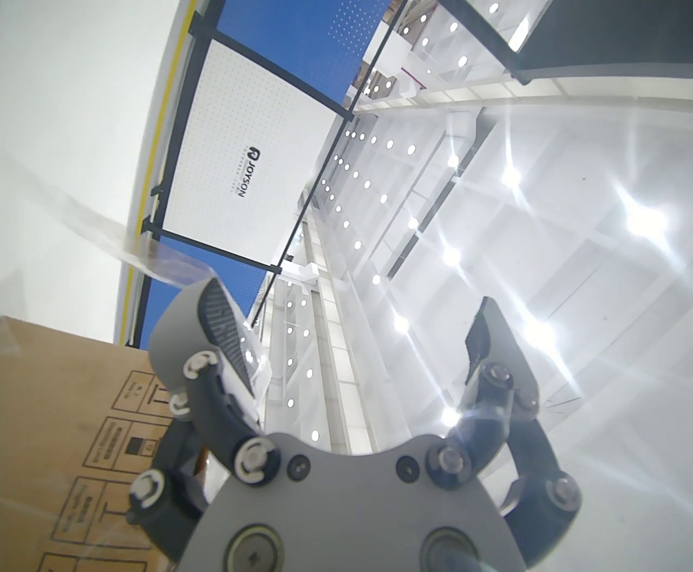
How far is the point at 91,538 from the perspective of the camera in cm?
11.2

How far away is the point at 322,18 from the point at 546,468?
2.388 meters

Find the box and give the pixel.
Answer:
[65,411]

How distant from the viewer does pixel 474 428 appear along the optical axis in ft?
0.216

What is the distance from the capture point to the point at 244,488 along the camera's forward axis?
2.37 inches

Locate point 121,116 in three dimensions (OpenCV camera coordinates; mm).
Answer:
(-227, -164, 234)

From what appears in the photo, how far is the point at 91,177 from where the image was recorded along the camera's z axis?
228mm

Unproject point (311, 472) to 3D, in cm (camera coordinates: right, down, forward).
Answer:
(-1.0, 4.5, 6.1)

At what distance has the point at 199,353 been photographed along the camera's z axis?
0.081 metres

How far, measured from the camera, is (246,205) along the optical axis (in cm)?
215.9

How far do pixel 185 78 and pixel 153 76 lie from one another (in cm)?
203.8

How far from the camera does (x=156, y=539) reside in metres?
0.059

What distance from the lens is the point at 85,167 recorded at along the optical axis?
0.214 meters

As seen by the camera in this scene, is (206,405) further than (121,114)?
No

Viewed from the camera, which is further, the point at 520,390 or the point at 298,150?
the point at 298,150

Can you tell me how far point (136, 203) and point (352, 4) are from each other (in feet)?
6.554

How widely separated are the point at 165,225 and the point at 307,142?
4.455 ft

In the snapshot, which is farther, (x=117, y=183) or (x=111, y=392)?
(x=117, y=183)
